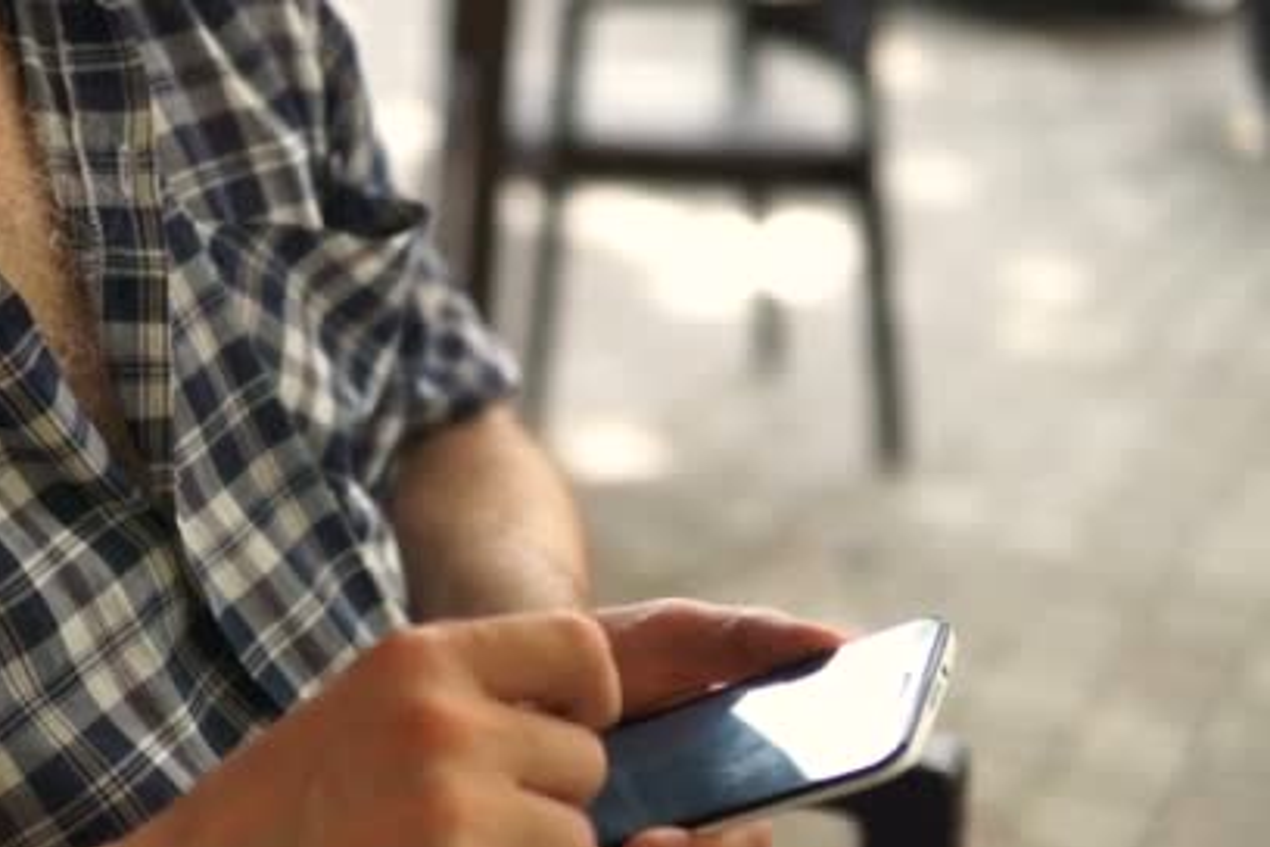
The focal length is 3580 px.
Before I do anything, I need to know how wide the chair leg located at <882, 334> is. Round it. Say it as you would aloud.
four centimetres

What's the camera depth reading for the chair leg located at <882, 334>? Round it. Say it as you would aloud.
four hundred eighty-three centimetres

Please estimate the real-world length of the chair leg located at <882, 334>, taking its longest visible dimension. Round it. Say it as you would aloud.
forty centimetres

